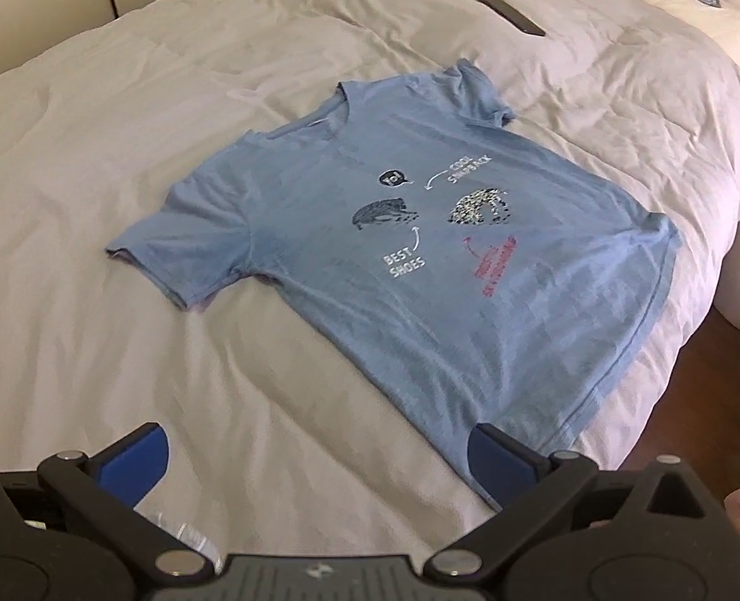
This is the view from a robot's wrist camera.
(1) Estimate the true distance between the spot at pixel column 538, row 446 and the spot at pixel column 307, row 343.
Solution: 231 millimetres.
(2) Estimate, in the real 3D scene, the distance from the spot at pixel column 283, row 222 to the spot at pixel column 47, row 166.
Solution: 405 millimetres.
(3) How far does the spot at pixel column 283, row 222 lie from the point of view of this shot?
Solution: 532 millimetres.
(4) The spot at pixel column 254, row 374 — depth?
Solution: 419 millimetres.
(5) The spot at pixel column 116, row 407 is how far from the camera?
Solution: 384 millimetres.
